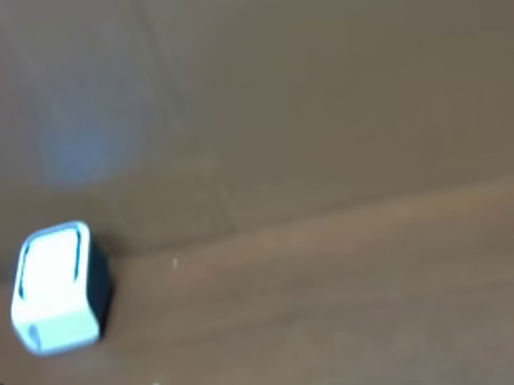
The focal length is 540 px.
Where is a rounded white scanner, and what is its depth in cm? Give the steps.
Location: (62, 294)
Opposite edges: (62, 224), (62, 350)
Apparent span = 350 - 224 = 126 px
Real span ≈ 14.7 cm
Distance = focal length × real span / apparent span = 540 × 14.7 / 126 = 63.0 cm
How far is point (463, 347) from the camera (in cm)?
47.5
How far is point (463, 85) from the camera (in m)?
0.58
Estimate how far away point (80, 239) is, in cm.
62.8
